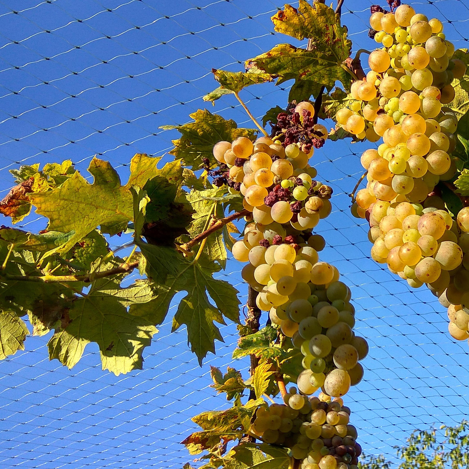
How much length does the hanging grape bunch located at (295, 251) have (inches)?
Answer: 7.4 inches
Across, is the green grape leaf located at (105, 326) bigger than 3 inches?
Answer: yes
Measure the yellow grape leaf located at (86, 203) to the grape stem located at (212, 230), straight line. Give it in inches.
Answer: 4.0 inches
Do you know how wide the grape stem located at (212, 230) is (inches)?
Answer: 0.2 inches
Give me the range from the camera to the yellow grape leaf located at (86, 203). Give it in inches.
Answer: 21.0 inches
